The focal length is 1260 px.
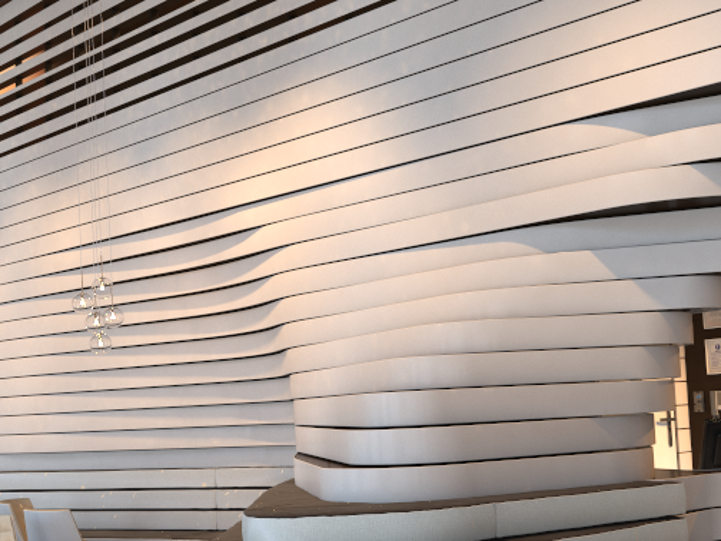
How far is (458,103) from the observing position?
7.66 metres

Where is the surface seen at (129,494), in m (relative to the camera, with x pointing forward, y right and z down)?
(10.98, -2.04, 1.98)

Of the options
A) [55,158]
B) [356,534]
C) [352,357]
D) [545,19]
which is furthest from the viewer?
[55,158]

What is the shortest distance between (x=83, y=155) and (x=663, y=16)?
19.2ft

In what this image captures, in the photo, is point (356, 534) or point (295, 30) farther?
point (295, 30)

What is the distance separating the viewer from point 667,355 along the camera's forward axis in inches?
268

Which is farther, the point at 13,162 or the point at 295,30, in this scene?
the point at 13,162

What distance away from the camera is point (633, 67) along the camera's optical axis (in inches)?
266

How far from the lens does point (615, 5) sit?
6.84 metres

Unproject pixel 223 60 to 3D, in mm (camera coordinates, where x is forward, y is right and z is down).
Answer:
(9435, -1019, -1556)

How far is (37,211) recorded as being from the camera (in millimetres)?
11496

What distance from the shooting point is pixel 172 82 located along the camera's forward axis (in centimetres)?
994

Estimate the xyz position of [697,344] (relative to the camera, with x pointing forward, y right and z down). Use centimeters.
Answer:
(971, 257, 57)

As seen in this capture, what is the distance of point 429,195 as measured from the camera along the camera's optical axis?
308 inches

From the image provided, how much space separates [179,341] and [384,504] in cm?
502

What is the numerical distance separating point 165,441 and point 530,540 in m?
5.65

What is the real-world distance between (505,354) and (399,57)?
7.80 ft

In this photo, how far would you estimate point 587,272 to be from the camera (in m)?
6.90

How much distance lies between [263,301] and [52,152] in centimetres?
322

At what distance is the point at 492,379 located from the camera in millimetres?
6518

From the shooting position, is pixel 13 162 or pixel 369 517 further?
pixel 13 162

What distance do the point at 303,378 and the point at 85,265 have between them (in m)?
3.31

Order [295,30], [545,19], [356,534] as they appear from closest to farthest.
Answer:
[356,534] < [545,19] < [295,30]
